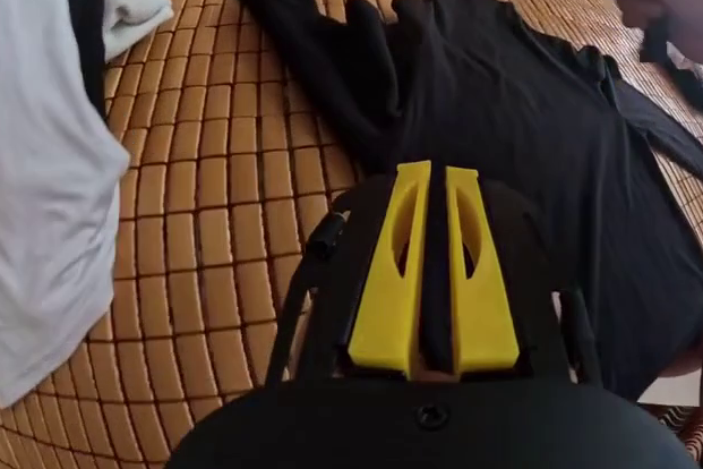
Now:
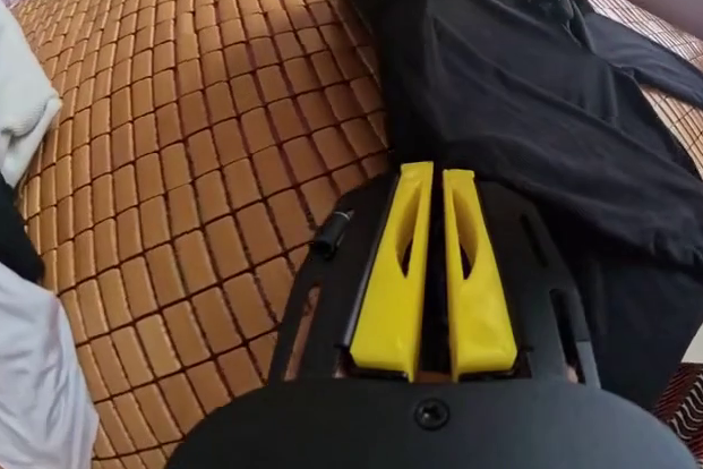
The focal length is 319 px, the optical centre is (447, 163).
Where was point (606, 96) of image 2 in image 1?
[621, 148]
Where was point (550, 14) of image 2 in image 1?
[587, 71]
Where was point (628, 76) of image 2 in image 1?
[642, 135]
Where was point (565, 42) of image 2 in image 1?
[594, 97]
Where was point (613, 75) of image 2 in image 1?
[628, 131]
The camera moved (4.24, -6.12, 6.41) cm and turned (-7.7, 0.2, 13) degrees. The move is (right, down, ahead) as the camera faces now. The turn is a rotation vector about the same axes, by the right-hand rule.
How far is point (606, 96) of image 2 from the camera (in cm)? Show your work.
Match in image 1: (621, 148)
Lens distortion: too large to triangulate
Depth by eye ≈ 39.5 cm
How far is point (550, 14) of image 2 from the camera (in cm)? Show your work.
Match in image 1: (587, 71)
Lens distortion: too large to triangulate
Depth by eye ≈ 44.4 cm
